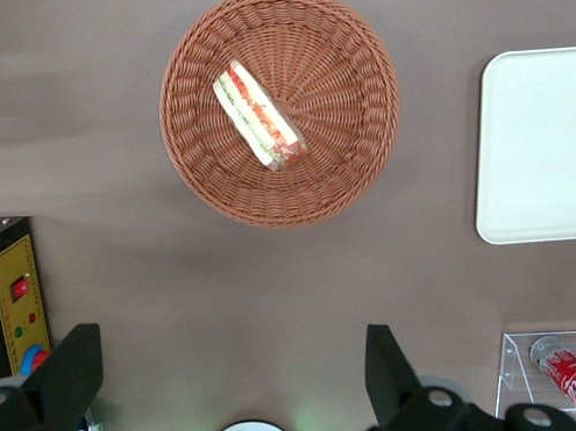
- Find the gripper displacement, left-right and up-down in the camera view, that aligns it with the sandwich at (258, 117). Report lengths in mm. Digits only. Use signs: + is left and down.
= (-1, -72)
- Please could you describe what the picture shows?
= The picture shows a grey surface seen from above, with a wrapped sandwich in a round wicker basket, a white tray to the right, a red can in a clear container at the lower right, a yellow-and-black device at the left, and black gripper fingers at the bottom.
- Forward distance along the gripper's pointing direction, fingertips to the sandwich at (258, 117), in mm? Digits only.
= 364
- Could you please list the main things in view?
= Wicker basket, wrapped sandwich, white tray, red can, clear container, yellow-and-black device, black gripper fingers
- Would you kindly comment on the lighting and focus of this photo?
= The lighting is soft and fairly even with faint shadows, and the main objects are reasonably sharp.
